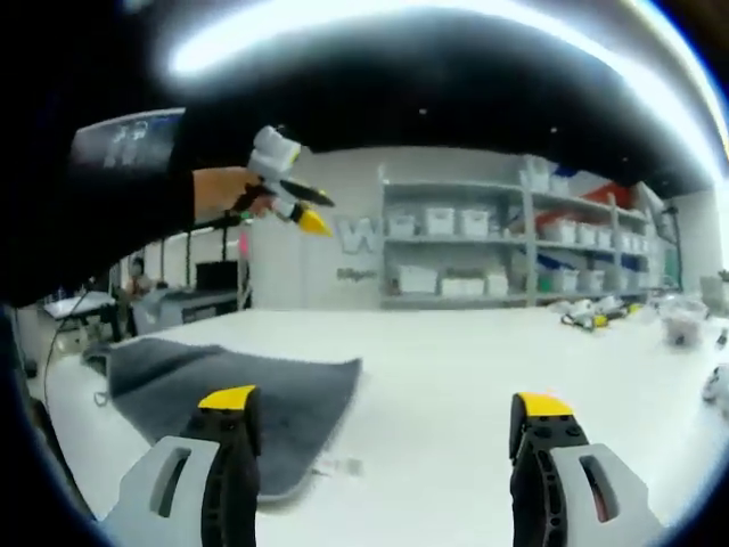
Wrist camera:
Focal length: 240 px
The estimated depth of the spot at pixel (338, 458) from the camera is 19.3 cm.
When the spot at pixel (299, 294) and the spot at pixel (401, 313) are compared by distance to the camera, the closer is the spot at pixel (401, 313).
From where the picture was taken, the spot at pixel (506, 268) is about 272.4 cm away.
Looking through the camera, the spot at pixel (533, 237) is about 204.0 cm away.
Along the camera's viewing axis, the spot at pixel (248, 174) is 30.4 cm out.
Along the camera's viewing axis, the spot at pixel (464, 422) is 25.0 cm out.
